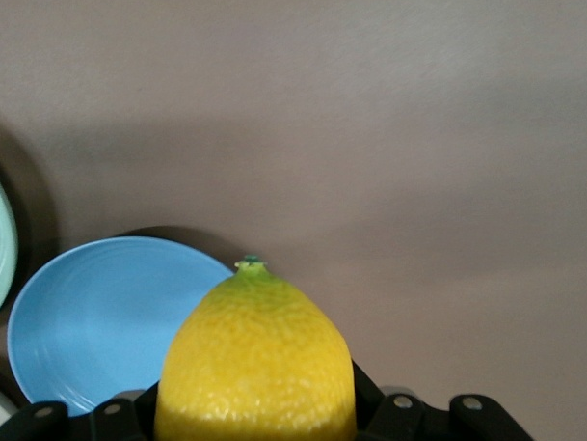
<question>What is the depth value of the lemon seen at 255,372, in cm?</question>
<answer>9 cm</answer>
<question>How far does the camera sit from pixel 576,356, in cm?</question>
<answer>35 cm</answer>
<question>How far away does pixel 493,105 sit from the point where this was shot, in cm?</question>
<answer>28 cm</answer>
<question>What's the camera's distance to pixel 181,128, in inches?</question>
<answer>10 in</answer>
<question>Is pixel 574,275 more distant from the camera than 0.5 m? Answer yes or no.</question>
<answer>No</answer>
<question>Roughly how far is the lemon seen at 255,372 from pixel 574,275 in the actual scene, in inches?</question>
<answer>14 in</answer>
